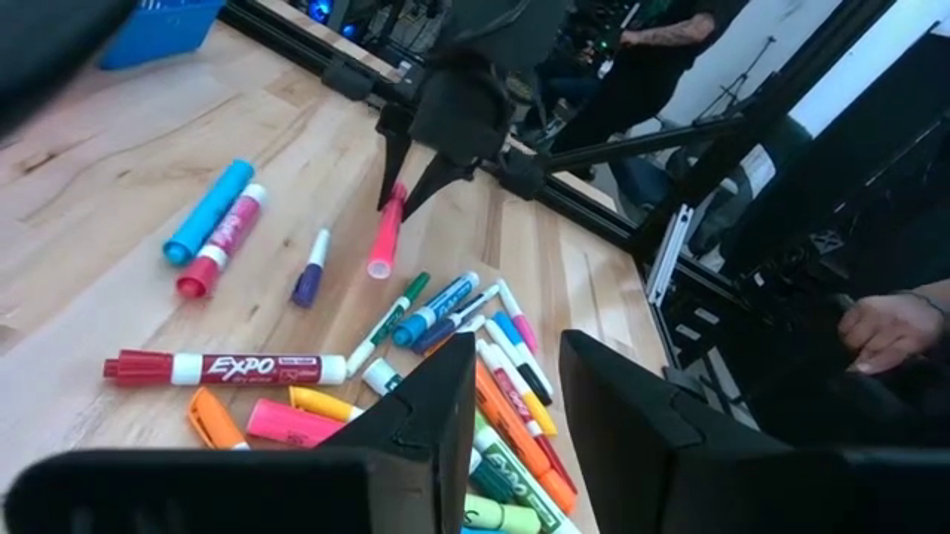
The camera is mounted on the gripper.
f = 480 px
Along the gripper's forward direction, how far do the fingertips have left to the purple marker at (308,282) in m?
0.223 m
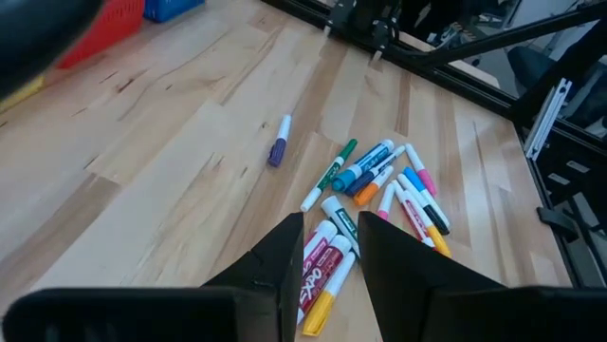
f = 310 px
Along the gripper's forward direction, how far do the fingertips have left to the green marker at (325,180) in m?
0.216 m
